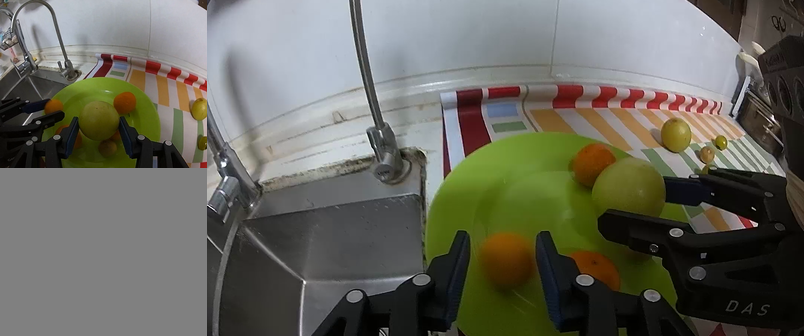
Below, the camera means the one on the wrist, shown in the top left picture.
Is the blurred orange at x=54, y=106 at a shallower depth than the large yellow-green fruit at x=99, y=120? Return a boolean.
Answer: false
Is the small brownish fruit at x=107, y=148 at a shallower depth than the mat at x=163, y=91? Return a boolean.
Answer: true
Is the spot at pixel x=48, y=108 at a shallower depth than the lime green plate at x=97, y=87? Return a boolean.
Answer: true
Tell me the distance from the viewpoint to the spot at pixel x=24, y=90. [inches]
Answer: That's 11.8 inches.
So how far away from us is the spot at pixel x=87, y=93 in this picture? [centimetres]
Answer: I'd say 21.1 centimetres.
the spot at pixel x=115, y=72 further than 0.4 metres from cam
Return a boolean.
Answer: false
